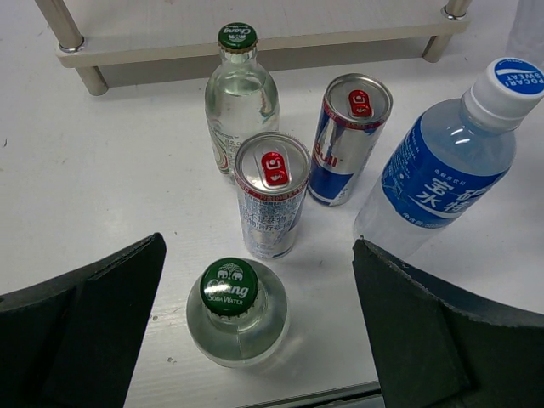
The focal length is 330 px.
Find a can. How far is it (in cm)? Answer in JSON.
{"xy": [358, 102], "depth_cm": 25.0}
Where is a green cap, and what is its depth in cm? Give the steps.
Location: (229, 282)
Opposite edges: (229, 257), (229, 315)
Size in the image = 315 - 257 = 58 px
Physical size ~ 2.6 cm
Depth = focal length * physical size / size in the image = 330 * 2.6 / 58 = 14.8 cm
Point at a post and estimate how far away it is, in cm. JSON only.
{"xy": [59, 19], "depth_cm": 34.0}
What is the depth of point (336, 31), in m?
0.391
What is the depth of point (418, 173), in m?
0.209
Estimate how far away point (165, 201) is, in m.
0.356
